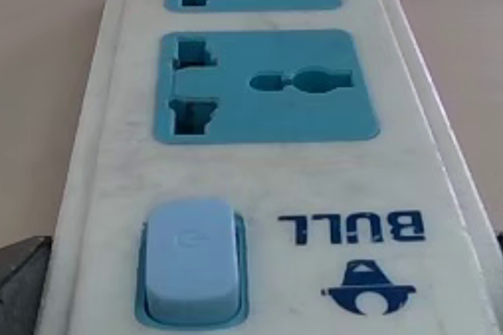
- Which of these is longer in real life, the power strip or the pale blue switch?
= power strip
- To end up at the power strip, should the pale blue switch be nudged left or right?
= right
